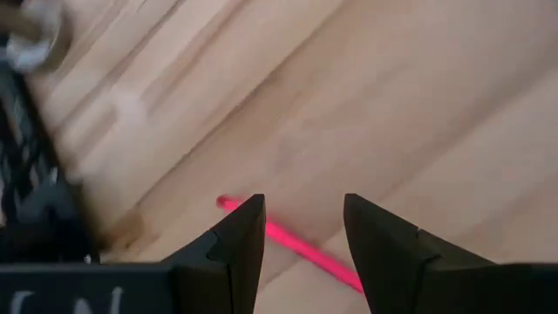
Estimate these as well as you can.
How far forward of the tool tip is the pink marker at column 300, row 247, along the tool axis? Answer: approx. 8.9 centimeters
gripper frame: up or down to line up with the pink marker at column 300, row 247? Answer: down
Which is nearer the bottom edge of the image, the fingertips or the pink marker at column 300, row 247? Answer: the pink marker at column 300, row 247
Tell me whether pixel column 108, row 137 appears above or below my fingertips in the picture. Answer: above
